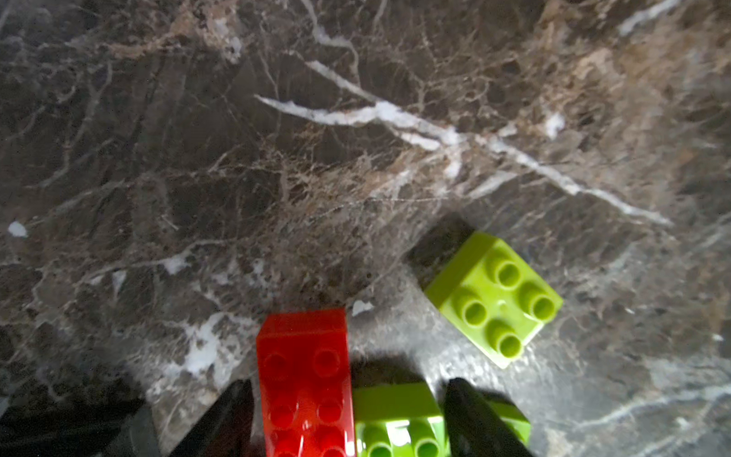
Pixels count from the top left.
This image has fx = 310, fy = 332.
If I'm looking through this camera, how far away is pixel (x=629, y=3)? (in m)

0.121 meters from the camera.

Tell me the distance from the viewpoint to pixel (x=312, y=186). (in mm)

The camera is 117 millimeters from pixel (x=312, y=186).

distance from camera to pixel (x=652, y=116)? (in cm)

Approximately 12.7 centimeters.

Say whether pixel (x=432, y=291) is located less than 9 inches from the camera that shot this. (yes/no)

yes

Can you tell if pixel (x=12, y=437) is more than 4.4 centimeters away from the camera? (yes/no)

yes

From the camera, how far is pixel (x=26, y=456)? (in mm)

I'd estimate 94 millimeters.

